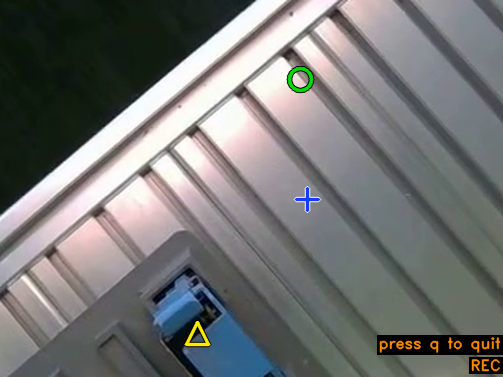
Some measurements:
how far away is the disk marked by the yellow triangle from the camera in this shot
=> approx. 20.4 centimetres
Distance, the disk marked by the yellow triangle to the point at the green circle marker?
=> approx. 21.6 centimetres
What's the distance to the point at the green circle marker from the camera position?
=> approx. 37.5 centimetres
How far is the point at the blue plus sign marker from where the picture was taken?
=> approx. 37.0 centimetres
